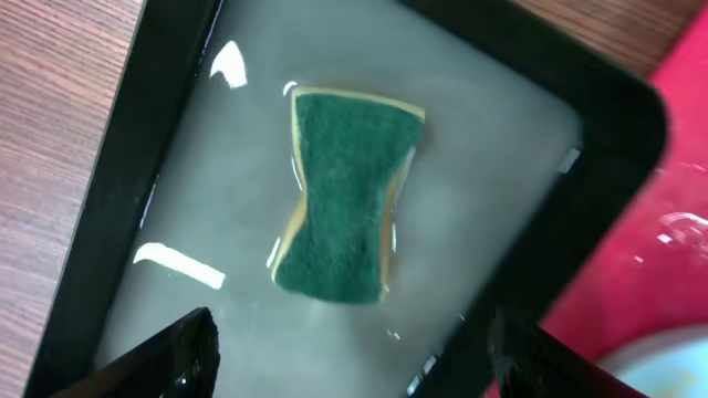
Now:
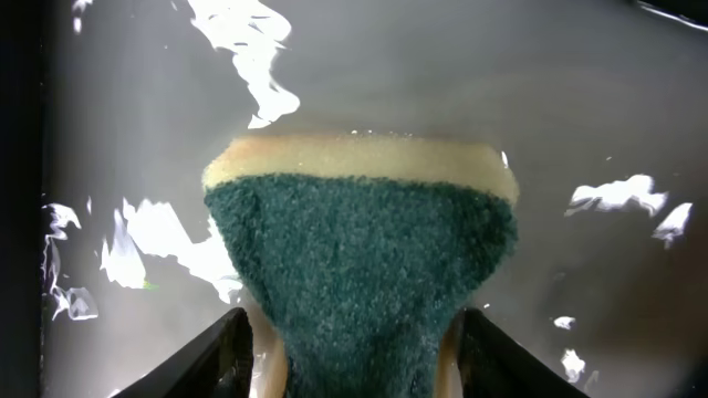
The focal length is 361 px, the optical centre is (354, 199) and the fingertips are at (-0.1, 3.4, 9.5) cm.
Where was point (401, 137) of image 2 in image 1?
[380, 94]
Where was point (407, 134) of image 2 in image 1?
[383, 96]
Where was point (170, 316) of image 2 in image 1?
[238, 186]
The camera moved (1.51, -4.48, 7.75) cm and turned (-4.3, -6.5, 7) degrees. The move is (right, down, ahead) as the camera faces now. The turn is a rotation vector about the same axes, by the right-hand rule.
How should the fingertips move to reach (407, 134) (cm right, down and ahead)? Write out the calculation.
Same point in image 1: (383, 96)
Lens distortion: small
With the camera's turn undone = (383, 96) rotated by (4.3, 6.5, -7) degrees = (411, 59)
Shift in y = 59 - 134 = -75 px
Pixels from centre = 59 - 199 = -140 px
Depth = (focal length × move down - pixels from centre × move ahead) / shift = (361 × (-4.48) - (-140) × 7.75) / (-75) = (-1617.28 - (-1085)) / (-75) = -532.28 / (-75) = 7.1 cm
Right of the camera = (x - centre x) × depth / focal length = (407 - 354) × 7.1 / 361 = 1.0 cm
Down from the camera = (y - centre y) × depth / focal length = (134 - 199) × 7.1 / 361 = -1.3 cm
From the fingertips = (right, down, depth) - fingertips = (1.0, -1.3, 7.1) - (-0.1, 3.4, 9.5) = (1.1, -4.7, -2.4) cm
Between the fingers? no
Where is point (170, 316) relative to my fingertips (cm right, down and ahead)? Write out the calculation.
Same point in image 1: (238, 186)
Lens distortion: small
With the camera's turn undone = (238, 186) rotated by (4.3, 6.5, -7) degrees = (279, 171)
Shift in y = 171 - 316 = -145 px
Pixels from centre = 171 - 199 = -28 px
Depth = (focal length × move down - pixels from centre × move ahead) / shift = (361 × (-4.48) - (-28) × 7.75) / (-145) = (-1617.28 - (-217)) / (-145) = -1400.28 / (-145) = 9.7 cm
Right of the camera = (x - centre x) × depth / focal length = (170 - 354) × 9.7 / 361 = -4.9 cm
Down from the camera = (y - centre y) × depth / focal length = (316 - 199) × 9.7 / 361 = 3.1 cm
From the fingertips = (right, down, depth) - fingertips = (-4.9, 3.1, 9.7) - (-0.1, 3.4, 9.5) = (-4.8, -0.3, 0.2) cm
Between the fingers? maybe
